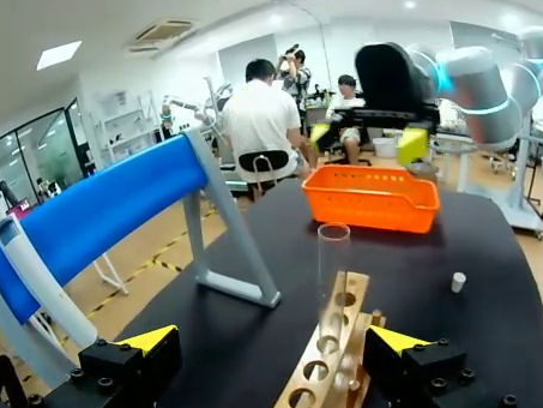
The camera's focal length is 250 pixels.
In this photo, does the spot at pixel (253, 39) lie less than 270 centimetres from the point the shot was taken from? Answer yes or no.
No.
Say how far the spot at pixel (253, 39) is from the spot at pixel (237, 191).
Around 436.3 centimetres.
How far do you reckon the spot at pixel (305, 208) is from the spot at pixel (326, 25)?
Around 527.3 centimetres.
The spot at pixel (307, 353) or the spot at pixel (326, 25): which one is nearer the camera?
The spot at pixel (307, 353).
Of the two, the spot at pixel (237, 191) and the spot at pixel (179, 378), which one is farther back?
The spot at pixel (237, 191).
